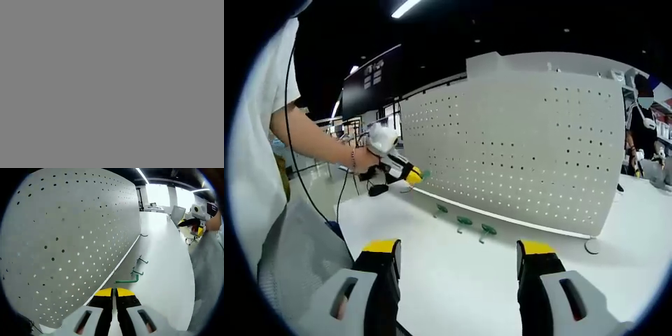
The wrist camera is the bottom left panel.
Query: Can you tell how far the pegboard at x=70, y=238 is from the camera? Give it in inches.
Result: Around 4.8 in.
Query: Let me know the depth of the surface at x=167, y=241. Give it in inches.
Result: That's 14.8 in.
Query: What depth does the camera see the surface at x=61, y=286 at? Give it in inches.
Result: Approximately 4.7 in.
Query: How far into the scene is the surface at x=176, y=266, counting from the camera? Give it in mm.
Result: About 228 mm from the camera.
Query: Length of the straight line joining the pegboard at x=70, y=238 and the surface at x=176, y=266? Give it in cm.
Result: 37.8 cm
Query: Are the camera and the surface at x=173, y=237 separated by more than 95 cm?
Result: No
